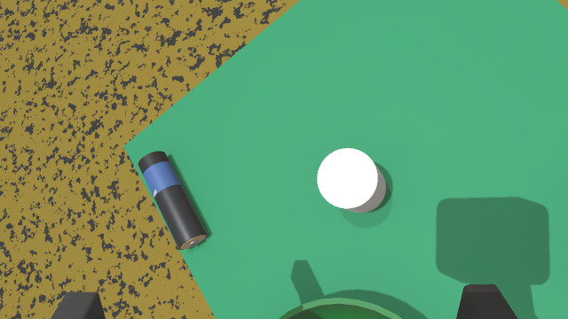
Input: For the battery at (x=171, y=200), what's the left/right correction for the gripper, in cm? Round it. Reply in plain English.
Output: The sideways correction needed to align the end effector with the battery at (x=171, y=200) is 7cm to the left.
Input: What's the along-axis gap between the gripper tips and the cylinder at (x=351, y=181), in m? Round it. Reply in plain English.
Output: The remaining forward travel before the fingers are even with the cylinder at (x=351, y=181) is 0.11m.
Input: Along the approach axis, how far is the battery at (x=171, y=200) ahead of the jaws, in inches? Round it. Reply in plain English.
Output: The forward offset of the battery at (x=171, y=200) from the gripper's fingertips along the gripper's pointing direction is 6in.
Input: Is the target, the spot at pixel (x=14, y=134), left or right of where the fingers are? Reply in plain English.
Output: From the hand's current position, the spot at pixel (x=14, y=134) is to the left.
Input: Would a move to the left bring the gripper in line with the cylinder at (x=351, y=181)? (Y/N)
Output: N
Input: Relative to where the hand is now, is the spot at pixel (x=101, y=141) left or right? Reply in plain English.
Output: From the hand's current position, the spot at pixel (x=101, y=141) is to the left.
